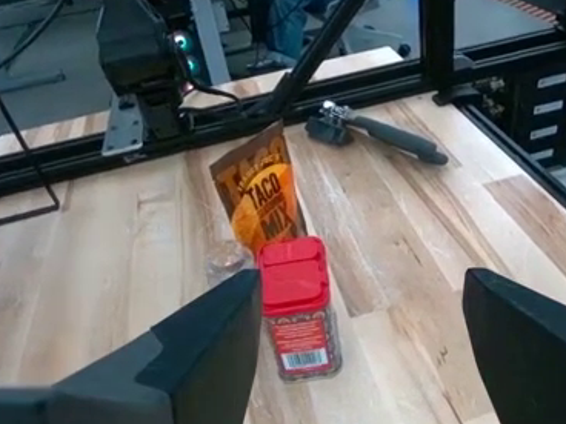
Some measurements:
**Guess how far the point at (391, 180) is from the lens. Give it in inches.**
Its depth is about 20.7 in.

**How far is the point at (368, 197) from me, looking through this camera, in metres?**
Approximately 0.512 m.

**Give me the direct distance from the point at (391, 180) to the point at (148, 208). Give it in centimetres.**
Straight line: 27.0 cm.

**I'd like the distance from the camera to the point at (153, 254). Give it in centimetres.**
Somewhere near 50.4 cm.

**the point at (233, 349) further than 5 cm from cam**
yes

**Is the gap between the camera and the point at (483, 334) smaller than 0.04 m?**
no

